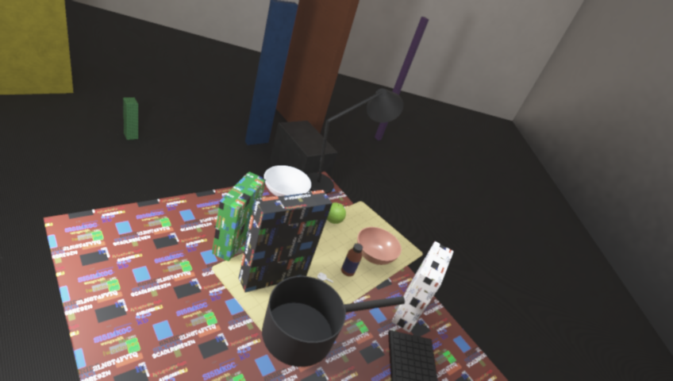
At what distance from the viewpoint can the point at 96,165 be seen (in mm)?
2561

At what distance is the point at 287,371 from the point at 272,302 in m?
0.176

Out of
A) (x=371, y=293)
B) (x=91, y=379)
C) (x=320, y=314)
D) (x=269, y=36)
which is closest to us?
(x=91, y=379)

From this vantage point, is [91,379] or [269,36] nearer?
[91,379]

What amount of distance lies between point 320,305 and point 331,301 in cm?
5.3

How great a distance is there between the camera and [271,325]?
1.037 metres

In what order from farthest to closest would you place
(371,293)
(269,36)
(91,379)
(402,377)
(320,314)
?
1. (269,36)
2. (371,293)
3. (320,314)
4. (402,377)
5. (91,379)

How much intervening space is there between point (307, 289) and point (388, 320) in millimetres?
272

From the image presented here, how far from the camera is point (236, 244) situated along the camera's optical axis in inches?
49.88

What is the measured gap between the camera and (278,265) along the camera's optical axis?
3.914 ft

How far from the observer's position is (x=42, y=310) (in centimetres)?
179.6

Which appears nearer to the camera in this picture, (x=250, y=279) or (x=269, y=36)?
(x=250, y=279)

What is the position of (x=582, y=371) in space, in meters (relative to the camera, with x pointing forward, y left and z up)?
(2.358, -1.359, -1.000)

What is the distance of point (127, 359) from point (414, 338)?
2.432 feet

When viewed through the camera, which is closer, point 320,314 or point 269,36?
point 320,314

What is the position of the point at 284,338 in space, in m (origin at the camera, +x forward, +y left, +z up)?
(1.013, 0.123, -0.351)

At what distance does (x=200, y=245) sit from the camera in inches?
50.72

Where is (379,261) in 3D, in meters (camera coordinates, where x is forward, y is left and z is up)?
(1.375, -0.139, -0.228)

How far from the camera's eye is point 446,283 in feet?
8.541

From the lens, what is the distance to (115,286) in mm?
1106

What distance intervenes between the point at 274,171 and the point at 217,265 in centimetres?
48.2

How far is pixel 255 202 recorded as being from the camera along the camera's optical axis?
105.3 cm

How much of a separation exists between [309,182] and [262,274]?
497 millimetres
